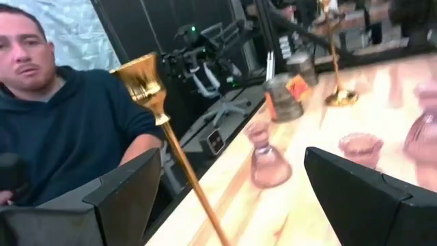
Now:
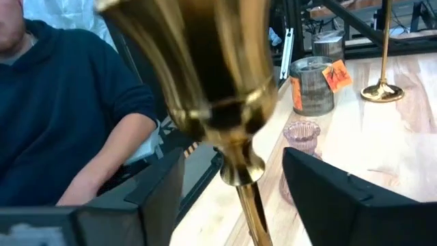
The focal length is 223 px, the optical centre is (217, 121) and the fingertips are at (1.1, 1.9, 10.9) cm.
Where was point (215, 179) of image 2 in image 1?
[202, 179]
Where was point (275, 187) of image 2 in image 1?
[248, 177]
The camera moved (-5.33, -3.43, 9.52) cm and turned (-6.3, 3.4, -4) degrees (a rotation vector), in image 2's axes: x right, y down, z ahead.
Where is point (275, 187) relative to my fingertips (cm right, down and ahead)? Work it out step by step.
Match in image 1: (248, 177)
Lens distortion: small
Without the rotation = (248, 177) rotated by (6.3, -3.4, 4) degrees = (231, 153)
Shift in x = 231 - 275 = -44 px
Pixels from centre = 231 - 217 = 14 px
Depth = (focal length * move right - pixels from centre * move ahead) / shift = (223 * (-5.33) - 14 * 9.52) / (-44) = (-1188.59 - 133.28) / (-44) = -1321.87 / (-44) = 30.0 cm
Right of the camera = (x - centre x) * depth / focal length = (275 - 217) * 30.0 / 223 = 7.8 cm
Down from the camera = (y - centre y) * depth / focal length = (187 - 121) * 30.0 / 223 = 8.9 cm
From the fingertips = (right, down, depth) - fingertips = (7.8, 8.9, 30.0) - (1.1, 1.9, 10.9) = (6.7, 7.0, 19.1) cm
Between the fingers? no
